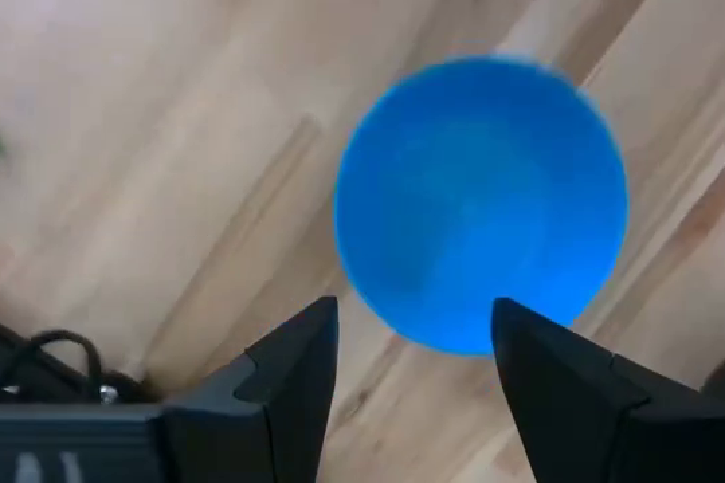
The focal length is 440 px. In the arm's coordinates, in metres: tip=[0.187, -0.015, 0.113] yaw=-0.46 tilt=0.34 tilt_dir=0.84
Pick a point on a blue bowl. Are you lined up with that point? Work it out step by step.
Blue bowl: at (482, 193)
Spot straight below the gripper: (388, 283)
Error right in the image ≈ 0.049 m
Error up in the image ≈ 0.042 m
Image right, in the arm's axes = (cos(yaw), sin(yaw)) = (cos(-0.46), sin(-0.46)) = (0.896, -0.444)
Image up, in the arm's axes = (-sin(yaw), cos(yaw)) = (0.444, 0.896)
Move = error right · image right + error up · image up = 0.049 · (0.896, -0.444) + 0.042 · (0.444, 0.896) = (0.063, 0.016) m
New position = tip + move = (0.187, -0.015) + (0.063, 0.016) = (0.250, 0.001) m
Length of the move = √(0.063² + 0.016²) = 0.065 m
Lined up (within 0.02 m)? 0.065 ≥ 0.02, so no
